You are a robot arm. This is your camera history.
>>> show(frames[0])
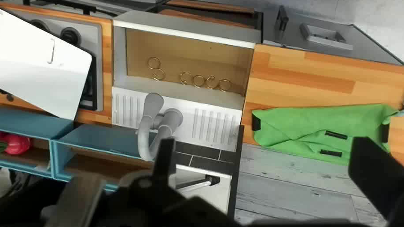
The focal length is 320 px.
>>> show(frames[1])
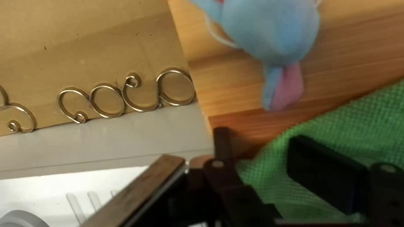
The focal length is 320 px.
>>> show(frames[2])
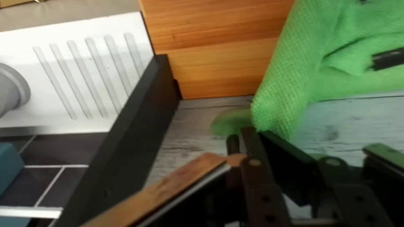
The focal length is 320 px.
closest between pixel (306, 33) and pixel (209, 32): pixel (306, 33)
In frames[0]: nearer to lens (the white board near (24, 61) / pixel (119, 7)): the white board near (24, 61)
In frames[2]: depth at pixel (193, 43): 25.4 centimetres
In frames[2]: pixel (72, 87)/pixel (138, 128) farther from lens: pixel (72, 87)
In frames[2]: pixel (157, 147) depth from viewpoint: 24.3 centimetres
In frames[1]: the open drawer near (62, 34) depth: 28.4 centimetres
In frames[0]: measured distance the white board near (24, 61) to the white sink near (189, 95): 41.8 centimetres
